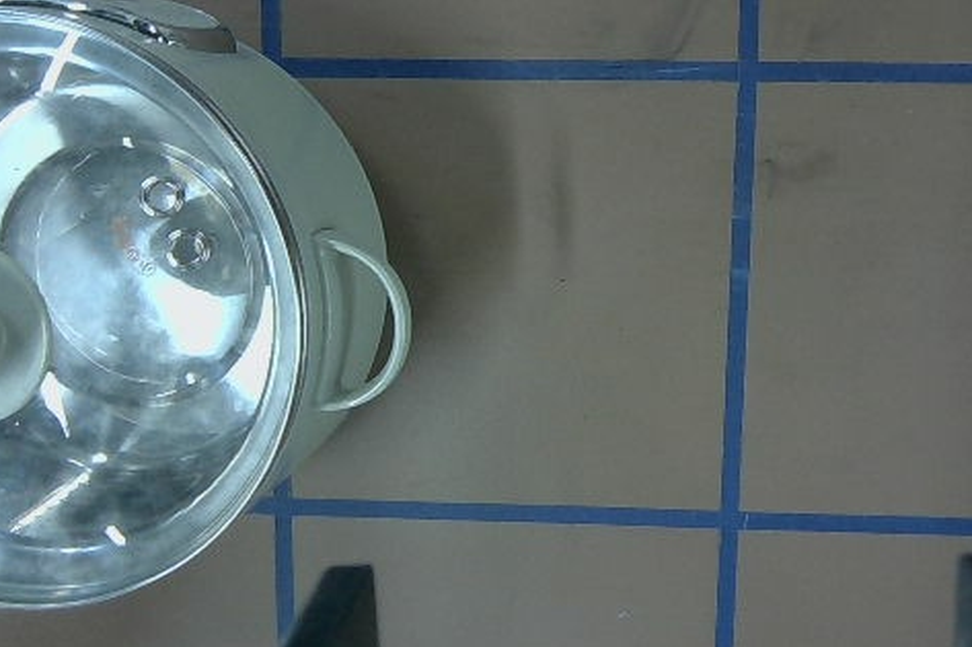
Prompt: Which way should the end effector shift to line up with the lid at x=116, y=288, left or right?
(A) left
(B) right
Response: A

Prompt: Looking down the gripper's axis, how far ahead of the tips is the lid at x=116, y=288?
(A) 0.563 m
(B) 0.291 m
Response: B

